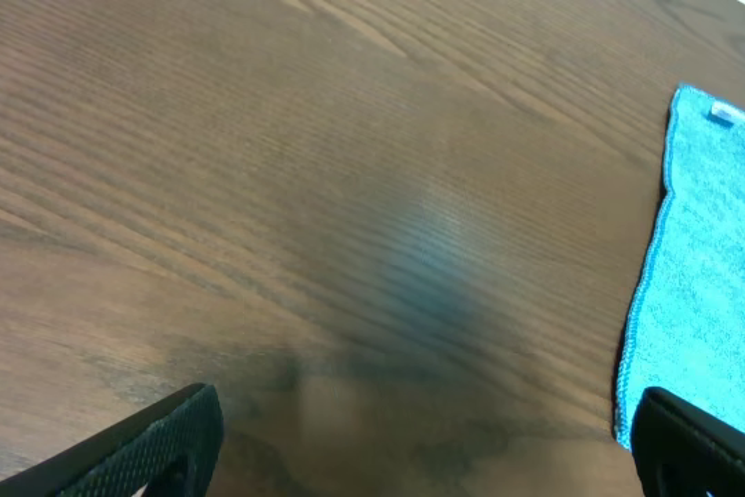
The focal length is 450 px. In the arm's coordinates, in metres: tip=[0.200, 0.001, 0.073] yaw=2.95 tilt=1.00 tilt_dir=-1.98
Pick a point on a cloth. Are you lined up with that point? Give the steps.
Cloth: pixel (742, 329)
Spot straight below the gripper: (341, 446)
Offset right in the picture ≈ 0.231 m
Offset up in the picture ≈ 0.072 m
Picture right, in the arm's axes = (cos(yaw), sin(yaw)) = (cos(2.95), sin(2.95)) = (-0.982, 0.190)
Picture up, in the arm's axes = (-sin(yaw), cos(yaw)) = (-0.190, -0.982)
Move = offset right × picture right + offset up × picture up = 0.231 × (-0.982, 0.190) + 0.072 × (-0.190, -0.982) = (-0.241, -0.027) m
Target = tip + move = (0.200, 0.001) + (-0.241, -0.027) = (-0.041, -0.026) m
Length of the move = √((-0.241)² + (-0.027)²) = 0.243 m
Lined up (within 0.02 m)? 0.243 ≥ 0.02, so no
